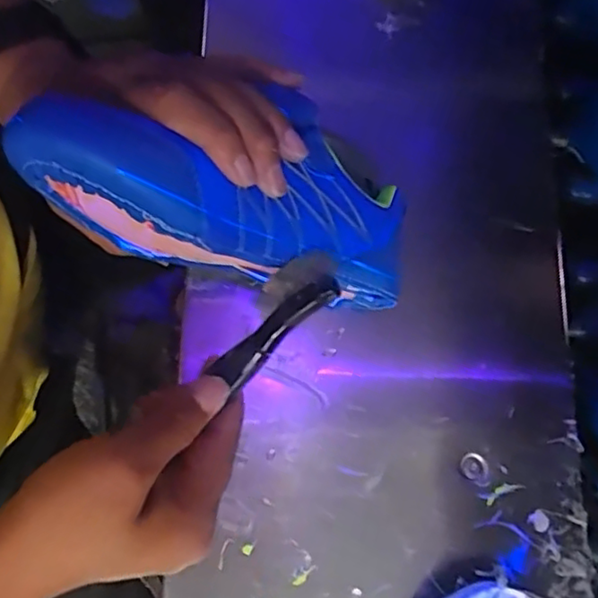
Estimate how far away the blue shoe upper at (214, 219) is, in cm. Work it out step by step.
Edge pixels: (2, 130), (401, 217)
True span: about 20.5 cm
Apparent span = sqrt((401 - 2)^2 + (217 - 130)^2) = 408 px
Focal length: about 620 px
Depth = focal length * true span / apparent span = 620 * 20.5 / 408 = 31.2 cm
